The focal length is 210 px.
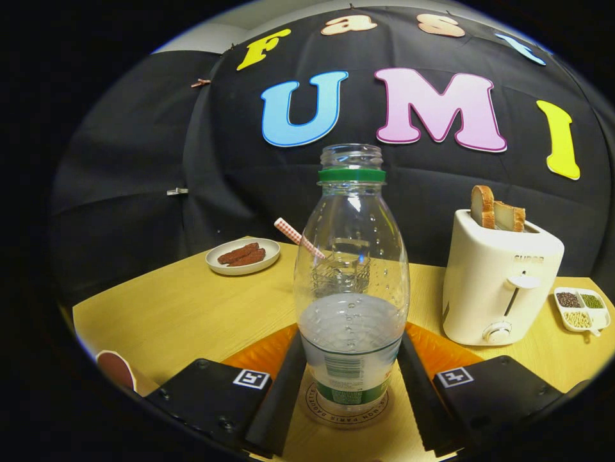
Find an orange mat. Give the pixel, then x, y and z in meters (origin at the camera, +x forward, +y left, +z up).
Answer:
[444,350], at (0.078, -0.070, -0.075)

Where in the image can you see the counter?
[181,314]

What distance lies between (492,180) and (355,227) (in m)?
0.500

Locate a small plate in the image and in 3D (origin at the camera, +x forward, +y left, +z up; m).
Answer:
(243, 256), at (0.511, 0.163, -0.072)

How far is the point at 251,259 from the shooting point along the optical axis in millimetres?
486

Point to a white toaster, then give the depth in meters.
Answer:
[498, 282], 0.123 meters

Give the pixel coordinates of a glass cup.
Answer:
(341, 266)

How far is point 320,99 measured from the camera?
51.0cm

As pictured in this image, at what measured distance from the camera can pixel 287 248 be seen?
1.938 feet

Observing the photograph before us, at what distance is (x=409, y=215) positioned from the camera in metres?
0.477

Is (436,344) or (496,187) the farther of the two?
(496,187)

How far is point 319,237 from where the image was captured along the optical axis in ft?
0.306

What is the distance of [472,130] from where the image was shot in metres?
0.332

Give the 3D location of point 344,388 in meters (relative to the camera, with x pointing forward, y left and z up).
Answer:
(0.091, -0.015, -0.109)

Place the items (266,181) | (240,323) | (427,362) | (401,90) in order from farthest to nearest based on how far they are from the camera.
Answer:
(266,181)
(401,90)
(240,323)
(427,362)

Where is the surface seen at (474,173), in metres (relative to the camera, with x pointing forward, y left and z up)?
(0.362, -0.381, 0.166)

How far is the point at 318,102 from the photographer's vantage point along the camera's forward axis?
51.7 centimetres

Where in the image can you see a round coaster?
(348, 410)

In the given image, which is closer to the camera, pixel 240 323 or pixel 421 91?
pixel 240 323

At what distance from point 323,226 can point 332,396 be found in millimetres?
130

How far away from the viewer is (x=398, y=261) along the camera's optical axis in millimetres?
89

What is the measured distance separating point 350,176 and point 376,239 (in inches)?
1.30

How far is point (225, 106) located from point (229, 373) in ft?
3.324
